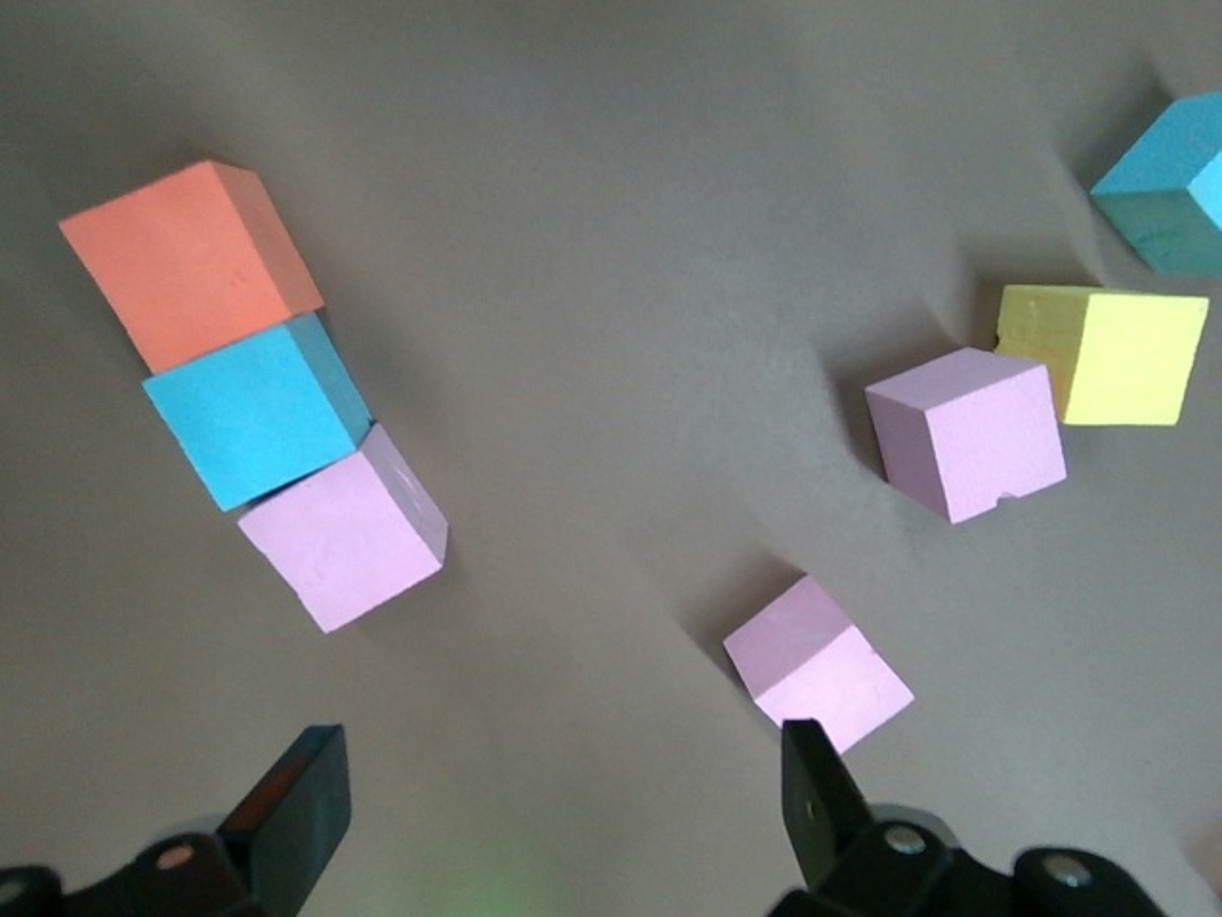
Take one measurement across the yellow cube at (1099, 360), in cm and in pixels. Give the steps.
Physical span: about 6.1 cm
Edge pixels: (1094, 424), (1105, 289)
Span in pixels = sqrt((1105 - 1094)^2 + (424 - 289)^2) = 135 px
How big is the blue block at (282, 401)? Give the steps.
Physical span: about 7.1 cm
Edge pixels: (184, 447), (345, 373)
Span in pixels = sqrt((345 - 184)^2 + (447 - 373)^2) = 177 px
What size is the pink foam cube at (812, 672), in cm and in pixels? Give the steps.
Physical span: about 8.0 cm
Edge pixels: (761, 611), (864, 734)
Span in pixels = sqrt((864 - 761)^2 + (734 - 611)^2) = 160 px
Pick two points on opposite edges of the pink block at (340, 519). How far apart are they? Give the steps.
Physical span: about 6.1 cm
Edge pixels: (312, 477), (392, 595)
Span in pixels = sqrt((392 - 312)^2 + (595 - 477)^2) = 143 px
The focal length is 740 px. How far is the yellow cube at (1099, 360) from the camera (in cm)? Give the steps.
Depth = focal length * physical span / span in pixels = 740 * 6.1 / 135 = 33.4 cm
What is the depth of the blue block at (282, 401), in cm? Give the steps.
Depth = focal length * physical span / span in pixels = 740 * 7.1 / 177 = 29.7 cm
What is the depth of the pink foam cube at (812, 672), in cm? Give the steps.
Depth = focal length * physical span / span in pixels = 740 * 8.0 / 160 = 37.0 cm
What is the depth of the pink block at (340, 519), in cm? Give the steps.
Depth = focal length * physical span / span in pixels = 740 * 6.1 / 143 = 31.6 cm
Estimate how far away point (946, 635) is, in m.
0.43
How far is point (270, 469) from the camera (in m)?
0.30
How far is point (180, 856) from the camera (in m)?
0.10
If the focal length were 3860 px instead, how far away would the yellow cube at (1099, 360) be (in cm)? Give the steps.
Depth = focal length * physical span / span in pixels = 3860 * 6.1 / 135 = 174.4 cm
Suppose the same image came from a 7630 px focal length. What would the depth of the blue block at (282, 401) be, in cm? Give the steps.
Depth = focal length * physical span / span in pixels = 7630 * 7.1 / 177 = 306.1 cm
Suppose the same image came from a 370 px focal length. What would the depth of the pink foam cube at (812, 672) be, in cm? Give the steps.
Depth = focal length * physical span / span in pixels = 370 * 8.0 / 160 = 18.5 cm
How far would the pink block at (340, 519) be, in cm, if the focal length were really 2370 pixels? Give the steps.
Depth = focal length * physical span / span in pixels = 2370 * 6.1 / 143 = 101.1 cm
